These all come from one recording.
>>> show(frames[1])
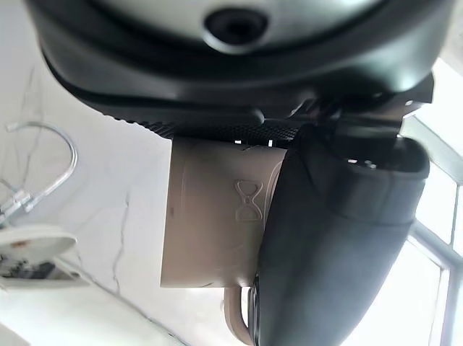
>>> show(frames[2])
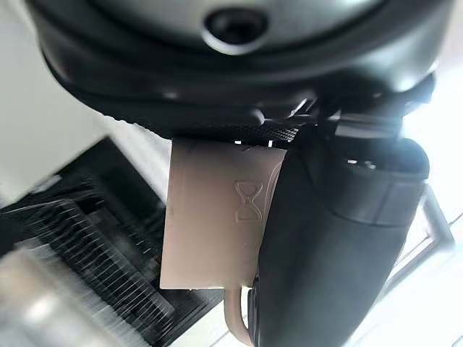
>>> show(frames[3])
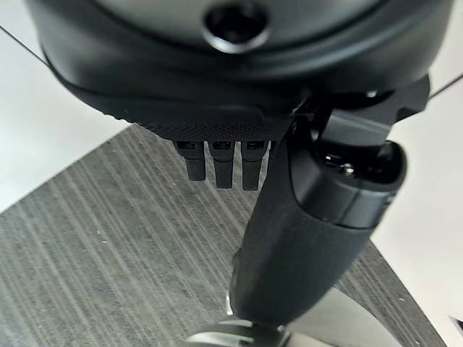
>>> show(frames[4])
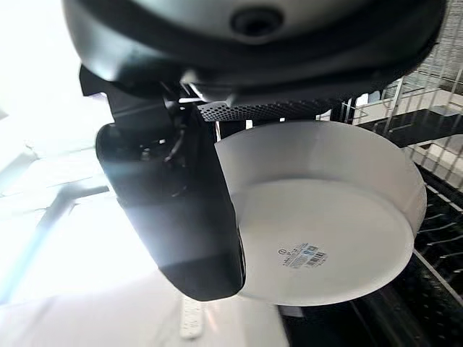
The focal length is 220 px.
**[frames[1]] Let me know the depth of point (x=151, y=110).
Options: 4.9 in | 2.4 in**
2.4 in

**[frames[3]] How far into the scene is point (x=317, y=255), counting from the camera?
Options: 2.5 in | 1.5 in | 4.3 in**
2.5 in

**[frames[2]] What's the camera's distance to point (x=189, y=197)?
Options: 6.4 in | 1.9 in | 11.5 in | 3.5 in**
3.5 in

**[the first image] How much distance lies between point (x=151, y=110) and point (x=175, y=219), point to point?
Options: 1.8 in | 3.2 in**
1.8 in

